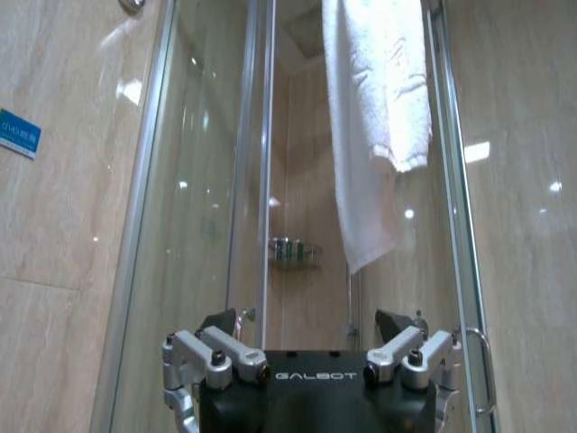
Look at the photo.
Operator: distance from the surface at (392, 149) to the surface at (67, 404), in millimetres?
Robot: 825 mm
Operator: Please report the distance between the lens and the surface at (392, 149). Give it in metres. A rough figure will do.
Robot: 0.52 m
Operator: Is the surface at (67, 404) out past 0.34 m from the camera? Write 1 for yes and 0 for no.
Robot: 1
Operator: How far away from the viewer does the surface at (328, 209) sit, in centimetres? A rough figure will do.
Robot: 144 cm
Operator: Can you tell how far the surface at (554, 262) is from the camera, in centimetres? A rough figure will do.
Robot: 97 cm
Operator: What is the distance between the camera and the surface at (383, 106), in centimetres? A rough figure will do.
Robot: 52 cm
